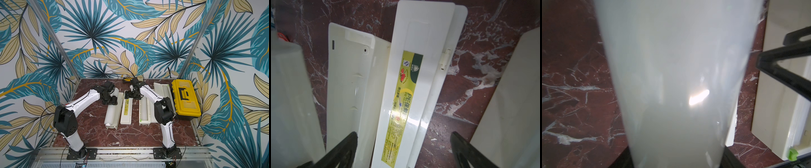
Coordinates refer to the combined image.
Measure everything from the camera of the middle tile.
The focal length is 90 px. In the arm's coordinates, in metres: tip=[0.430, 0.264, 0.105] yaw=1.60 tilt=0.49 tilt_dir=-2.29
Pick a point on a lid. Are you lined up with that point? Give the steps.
Lid: at (418, 43)
Spot straight below the gripper: (417, 111)
Error right in the image ≈ 0.001 m
Error up in the image ≈ 0.095 m
Image right, in the arm's axes = (cos(yaw), sin(yaw)) = (cos(1.60), sin(1.60)) = (-0.029, 1.000)
Image up, in the arm's axes = (-sin(yaw), cos(yaw)) = (-1.000, -0.029)
Move = error right · image right + error up · image up = 0.001 · (-0.029, 1.000) + 0.095 · (-1.000, -0.029) = (-0.095, -0.002) m
Goal = tip + move = (0.430, 0.264) + (-0.095, -0.002) = (0.335, 0.262) m
Distance to move = √((-0.095)² + (-0.002)²) = 0.095 m
Lined up (within 0.02 m)? 0.095 ≥ 0.02, so no
